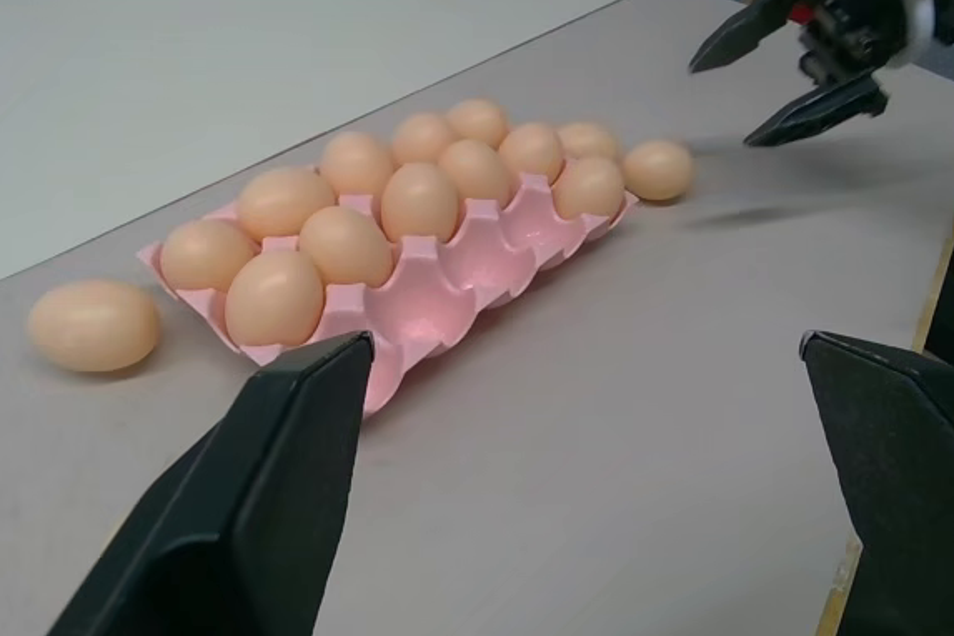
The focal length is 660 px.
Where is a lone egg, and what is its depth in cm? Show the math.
Location: (94, 327)
Endpoints: (94, 280), (94, 372)
Span in pixels = 372 - 280 = 92 px
Real span: about 3.7 cm
Depth = focal length * real span / span in pixels = 660 * 3.7 / 92 = 26.5 cm
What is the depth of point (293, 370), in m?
0.079
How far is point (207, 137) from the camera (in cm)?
40.6
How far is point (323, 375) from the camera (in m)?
0.081
